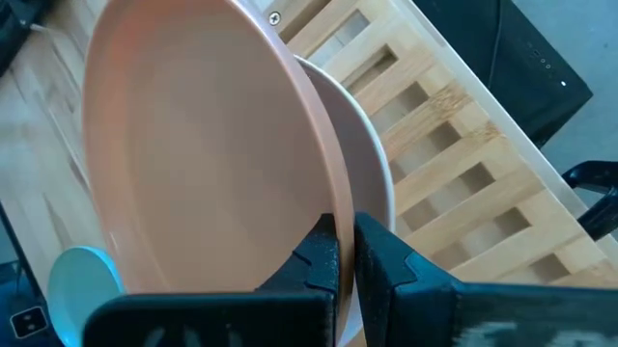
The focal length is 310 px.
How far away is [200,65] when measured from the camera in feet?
0.450

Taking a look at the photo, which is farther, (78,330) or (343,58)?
(78,330)

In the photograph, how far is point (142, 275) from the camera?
0.192 meters

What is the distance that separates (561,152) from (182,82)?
3.772 ft

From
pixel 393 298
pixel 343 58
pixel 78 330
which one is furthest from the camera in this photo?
pixel 78 330

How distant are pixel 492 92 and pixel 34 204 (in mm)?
892

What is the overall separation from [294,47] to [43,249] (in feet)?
2.146

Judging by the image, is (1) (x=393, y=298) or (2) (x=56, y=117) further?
(2) (x=56, y=117)

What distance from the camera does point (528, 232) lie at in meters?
0.152

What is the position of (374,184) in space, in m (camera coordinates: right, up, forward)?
(0.028, -0.005, 0.149)

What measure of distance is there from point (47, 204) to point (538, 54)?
93.8 centimetres

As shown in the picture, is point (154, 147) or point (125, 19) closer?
point (125, 19)

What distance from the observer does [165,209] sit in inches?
7.10

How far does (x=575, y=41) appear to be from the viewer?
93.1 cm

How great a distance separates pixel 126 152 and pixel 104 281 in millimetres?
441

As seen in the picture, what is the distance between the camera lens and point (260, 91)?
119 millimetres

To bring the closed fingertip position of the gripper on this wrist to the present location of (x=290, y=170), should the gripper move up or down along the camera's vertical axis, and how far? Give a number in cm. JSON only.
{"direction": "up", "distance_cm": 2.0}

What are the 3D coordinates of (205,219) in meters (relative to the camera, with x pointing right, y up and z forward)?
(-0.057, -0.023, 0.162)

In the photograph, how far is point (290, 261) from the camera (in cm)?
7.0

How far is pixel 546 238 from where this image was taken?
14.9cm

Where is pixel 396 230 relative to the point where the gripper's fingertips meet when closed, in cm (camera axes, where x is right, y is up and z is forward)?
(3.5, -1.3, 6.7)

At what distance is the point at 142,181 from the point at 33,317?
588 mm

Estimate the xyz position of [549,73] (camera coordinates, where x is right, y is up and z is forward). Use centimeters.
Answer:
(42.9, 18.4, 56.7)

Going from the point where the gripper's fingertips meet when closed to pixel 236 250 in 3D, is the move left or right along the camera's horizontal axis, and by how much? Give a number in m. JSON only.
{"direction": "left", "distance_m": 0.049}

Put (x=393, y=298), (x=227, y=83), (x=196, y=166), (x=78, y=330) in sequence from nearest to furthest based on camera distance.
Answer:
(x=393, y=298) → (x=227, y=83) → (x=196, y=166) → (x=78, y=330)

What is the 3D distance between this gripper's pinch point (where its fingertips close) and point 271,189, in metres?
0.037

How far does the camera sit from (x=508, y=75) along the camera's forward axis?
58.9cm
